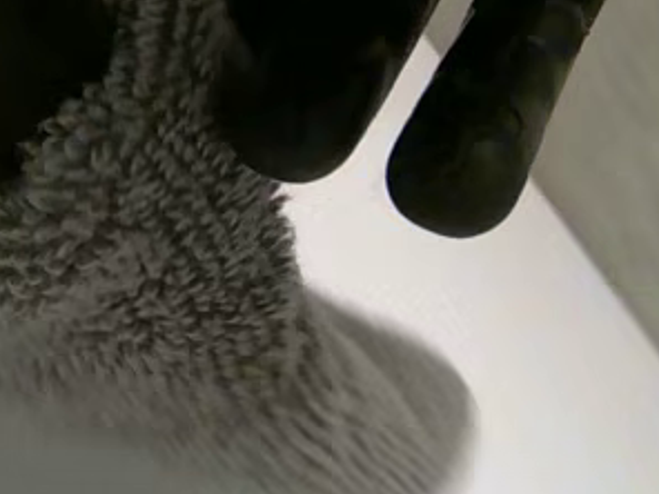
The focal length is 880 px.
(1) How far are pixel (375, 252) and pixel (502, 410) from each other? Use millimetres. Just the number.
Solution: 93
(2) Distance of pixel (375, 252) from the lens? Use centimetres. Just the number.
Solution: 43.0
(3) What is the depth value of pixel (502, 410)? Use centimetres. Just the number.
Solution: 42.3
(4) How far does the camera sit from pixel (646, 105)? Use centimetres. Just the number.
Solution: 63.6
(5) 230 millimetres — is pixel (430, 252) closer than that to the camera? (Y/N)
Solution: N
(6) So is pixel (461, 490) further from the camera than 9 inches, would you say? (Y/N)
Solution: Y
